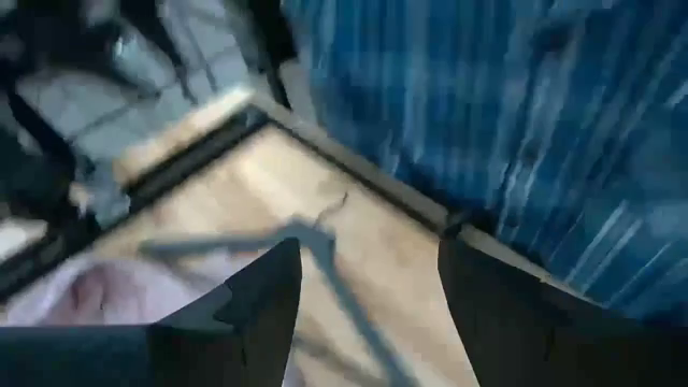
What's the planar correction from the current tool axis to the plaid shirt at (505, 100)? Right by 136 millimetres / up by 25 millimetres
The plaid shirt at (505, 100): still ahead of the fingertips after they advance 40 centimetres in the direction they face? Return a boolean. False
